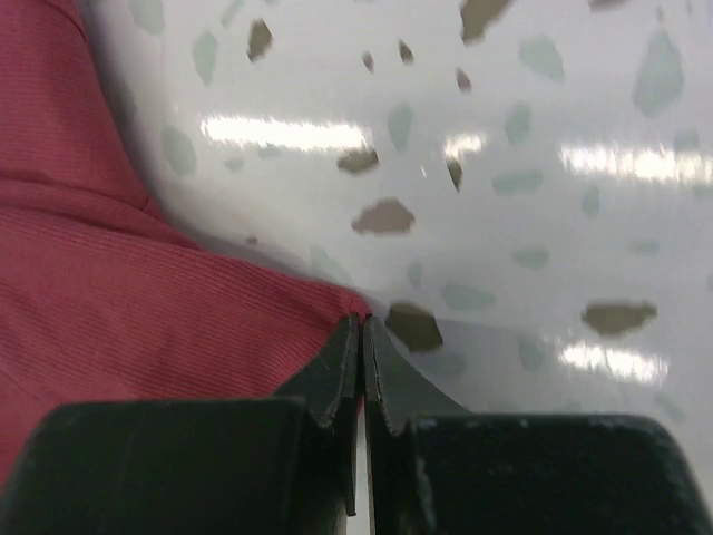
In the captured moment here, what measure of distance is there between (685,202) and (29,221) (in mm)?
214

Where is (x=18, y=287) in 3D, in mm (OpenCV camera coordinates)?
(-137, 5, 171)

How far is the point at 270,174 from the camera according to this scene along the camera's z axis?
0.15m

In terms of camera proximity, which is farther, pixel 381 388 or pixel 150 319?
pixel 150 319

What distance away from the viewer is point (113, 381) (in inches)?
6.59

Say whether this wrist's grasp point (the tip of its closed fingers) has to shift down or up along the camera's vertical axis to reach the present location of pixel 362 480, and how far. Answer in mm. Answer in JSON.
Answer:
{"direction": "down", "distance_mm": 31}

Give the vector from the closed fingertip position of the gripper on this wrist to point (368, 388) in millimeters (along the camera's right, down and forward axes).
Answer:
(2, 6, -59)

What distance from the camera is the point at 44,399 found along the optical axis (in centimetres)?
18.1

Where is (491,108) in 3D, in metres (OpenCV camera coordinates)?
(0.037, -0.049, 0.128)

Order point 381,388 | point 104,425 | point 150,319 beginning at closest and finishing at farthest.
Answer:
point 104,425
point 381,388
point 150,319

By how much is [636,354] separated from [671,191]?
0.160 ft

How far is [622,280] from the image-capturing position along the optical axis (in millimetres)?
128

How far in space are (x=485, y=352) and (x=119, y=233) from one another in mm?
134

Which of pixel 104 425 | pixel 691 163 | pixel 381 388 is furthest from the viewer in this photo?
pixel 691 163

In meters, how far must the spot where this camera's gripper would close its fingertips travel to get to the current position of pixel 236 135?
0.08

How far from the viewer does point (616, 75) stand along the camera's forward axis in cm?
11.8

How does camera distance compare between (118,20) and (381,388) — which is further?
(118,20)

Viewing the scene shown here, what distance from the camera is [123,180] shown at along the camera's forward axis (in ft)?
0.52

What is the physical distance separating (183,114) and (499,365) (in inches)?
5.58

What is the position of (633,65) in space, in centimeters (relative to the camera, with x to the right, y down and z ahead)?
(7.2, -5.6, 11.6)

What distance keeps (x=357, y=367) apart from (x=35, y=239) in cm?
13.6

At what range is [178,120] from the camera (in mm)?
159

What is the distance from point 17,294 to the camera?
17.1cm

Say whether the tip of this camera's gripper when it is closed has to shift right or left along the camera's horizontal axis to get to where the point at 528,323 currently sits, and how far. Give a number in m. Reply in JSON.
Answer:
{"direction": "right", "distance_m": 0.053}

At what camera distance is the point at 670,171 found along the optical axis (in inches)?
4.68

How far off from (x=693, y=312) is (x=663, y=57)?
0.07 m
